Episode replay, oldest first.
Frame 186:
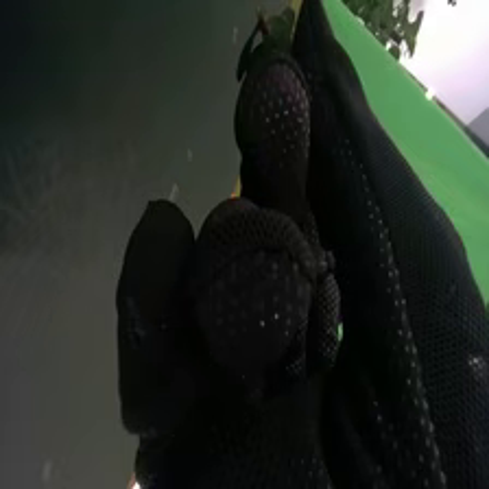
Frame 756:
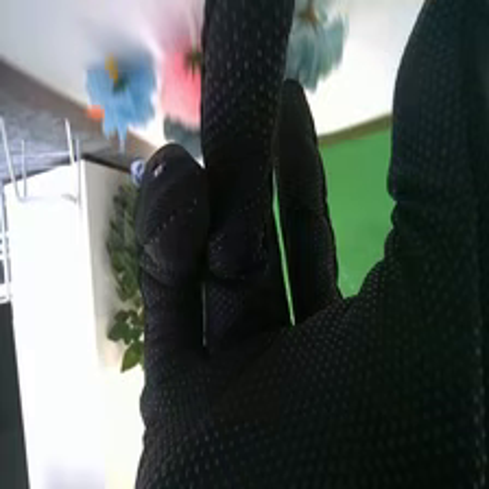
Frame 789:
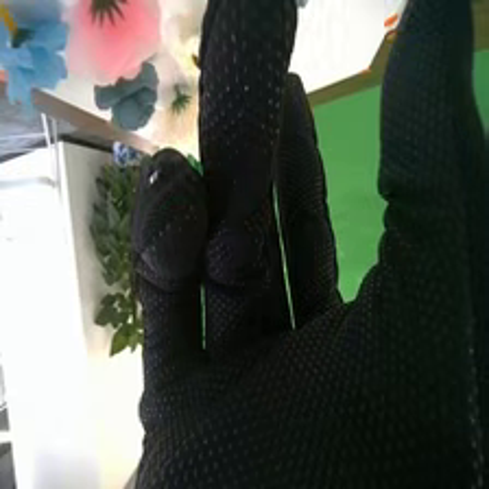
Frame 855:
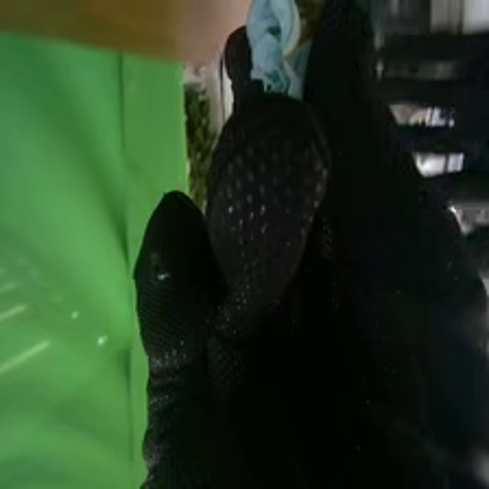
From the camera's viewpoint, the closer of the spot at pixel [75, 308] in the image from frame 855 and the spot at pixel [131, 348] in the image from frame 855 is the spot at pixel [75, 308] in the image from frame 855.
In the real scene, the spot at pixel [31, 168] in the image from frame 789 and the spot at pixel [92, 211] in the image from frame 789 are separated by 22 in, point to point.
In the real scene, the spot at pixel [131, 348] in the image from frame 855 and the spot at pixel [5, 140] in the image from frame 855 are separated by 25 in, point to point.
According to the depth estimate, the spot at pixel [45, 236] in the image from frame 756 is 97 in from the camera.
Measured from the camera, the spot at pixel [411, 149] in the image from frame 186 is 38 in away.
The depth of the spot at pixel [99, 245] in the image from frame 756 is 97 in.
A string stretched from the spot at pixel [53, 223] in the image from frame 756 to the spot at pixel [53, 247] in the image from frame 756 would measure 5 in.
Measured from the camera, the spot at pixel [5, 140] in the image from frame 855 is 32 in away.
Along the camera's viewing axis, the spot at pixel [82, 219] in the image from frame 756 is 96 in out.
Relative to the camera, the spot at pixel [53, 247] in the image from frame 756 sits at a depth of 97 in.
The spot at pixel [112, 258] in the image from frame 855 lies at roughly 43 in from the camera.
